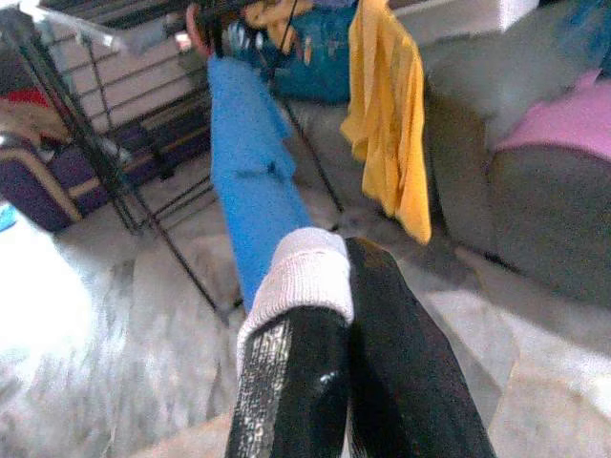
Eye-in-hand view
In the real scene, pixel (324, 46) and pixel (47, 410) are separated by 129.7 cm, point to point.
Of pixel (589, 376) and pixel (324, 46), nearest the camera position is pixel (589, 376).
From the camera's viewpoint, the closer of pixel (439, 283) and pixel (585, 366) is pixel (585, 366).
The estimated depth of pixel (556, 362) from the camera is 83.4 cm.
